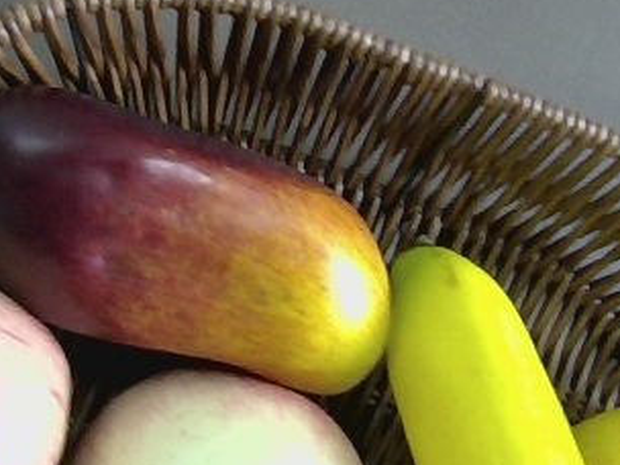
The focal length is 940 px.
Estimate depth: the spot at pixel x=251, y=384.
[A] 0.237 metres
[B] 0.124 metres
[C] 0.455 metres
A
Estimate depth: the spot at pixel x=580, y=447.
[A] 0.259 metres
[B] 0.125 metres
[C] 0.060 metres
A
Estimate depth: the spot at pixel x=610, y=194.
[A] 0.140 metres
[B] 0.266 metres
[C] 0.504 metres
B
